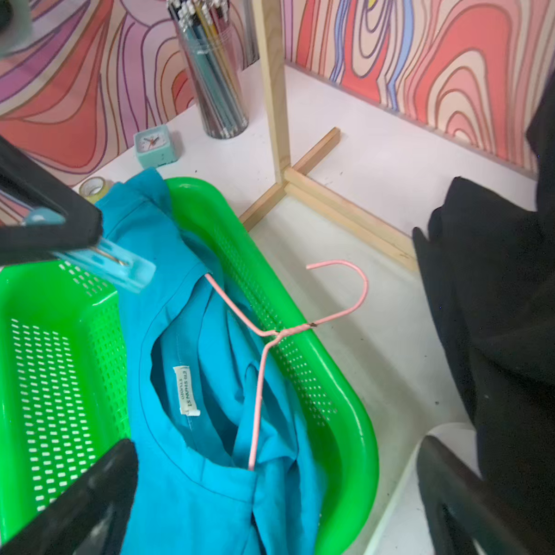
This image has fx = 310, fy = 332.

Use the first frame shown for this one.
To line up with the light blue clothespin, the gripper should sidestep left.
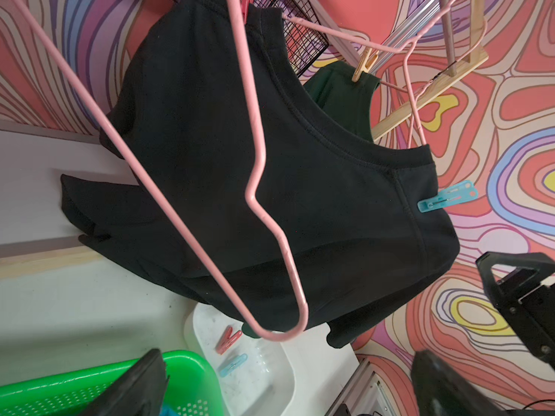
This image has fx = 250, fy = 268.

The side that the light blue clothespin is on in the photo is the right.
